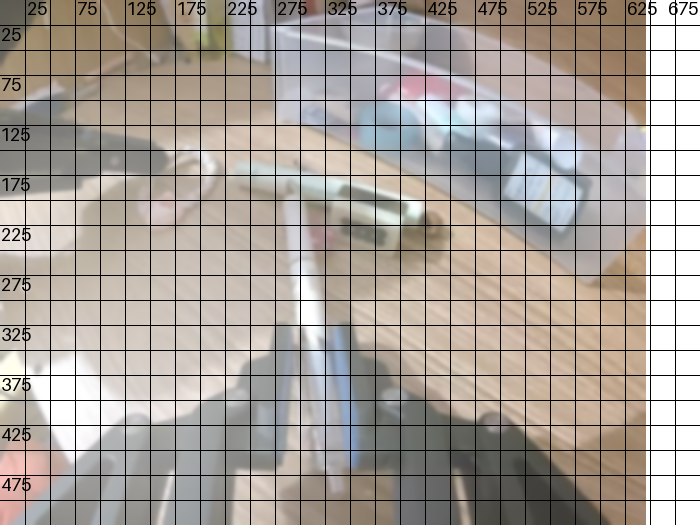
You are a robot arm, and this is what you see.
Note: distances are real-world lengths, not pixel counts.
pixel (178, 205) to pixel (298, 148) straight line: 92 millimeters
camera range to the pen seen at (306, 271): 137 millimeters
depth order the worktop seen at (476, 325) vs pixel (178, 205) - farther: pixel (178, 205)
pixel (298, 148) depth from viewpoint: 219 millimeters
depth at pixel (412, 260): 163 millimeters
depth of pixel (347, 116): 204 millimeters
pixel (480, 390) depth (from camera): 122 millimeters
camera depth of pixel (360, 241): 162 millimeters
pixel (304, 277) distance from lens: 135 millimeters
